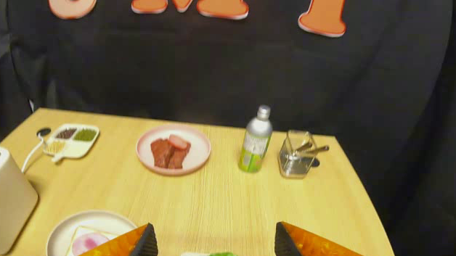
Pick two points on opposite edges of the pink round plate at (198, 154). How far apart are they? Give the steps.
Real size ~ 20.4 cm
Edges: (136, 150), (210, 150)
Size in pixels = 210 - 136 = 74 px
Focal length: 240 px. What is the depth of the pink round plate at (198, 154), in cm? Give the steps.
Distance from the camera = focal length * real size / size in pixels = 240 * 20.4 / 74 = 66.2 cm
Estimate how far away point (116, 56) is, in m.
0.743
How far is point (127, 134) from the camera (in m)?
0.706
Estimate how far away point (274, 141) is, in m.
0.735
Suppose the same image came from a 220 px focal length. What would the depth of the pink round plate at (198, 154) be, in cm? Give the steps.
Distance from the camera = focal length * real size / size in pixels = 220 * 20.4 / 74 = 60.6 cm
